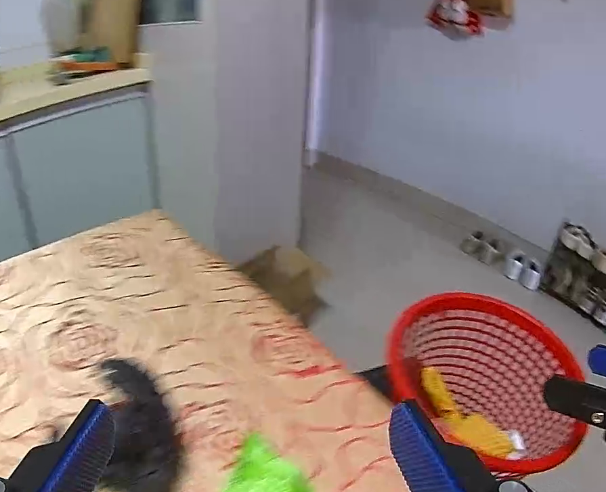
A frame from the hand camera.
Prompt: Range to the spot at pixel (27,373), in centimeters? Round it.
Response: 26 cm

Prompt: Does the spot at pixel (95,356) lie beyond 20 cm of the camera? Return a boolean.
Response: True

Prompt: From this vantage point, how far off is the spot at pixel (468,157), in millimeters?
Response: 1929 mm

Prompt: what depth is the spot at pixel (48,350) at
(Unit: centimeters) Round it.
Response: 29 cm

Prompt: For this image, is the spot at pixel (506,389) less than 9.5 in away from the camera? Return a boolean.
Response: False

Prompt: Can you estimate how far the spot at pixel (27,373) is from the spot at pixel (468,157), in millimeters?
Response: 2036 mm

